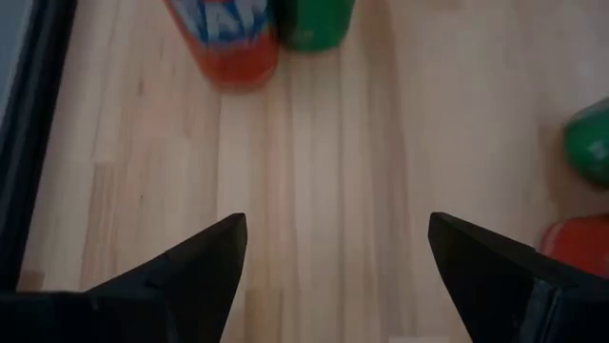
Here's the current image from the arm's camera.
The displacement from the fingertips to the red can at (226, 29) in the end-effector frame is 0.054 metres to the left, 0.073 metres up and 0.088 metres forward.
Depth-wise, along the approach, the green can at (586, 129) lies in front of the fingers by 0.121 metres.
For the fingers to line up with the green can at (586, 129), the hand should shift 0.190 metres to the right.
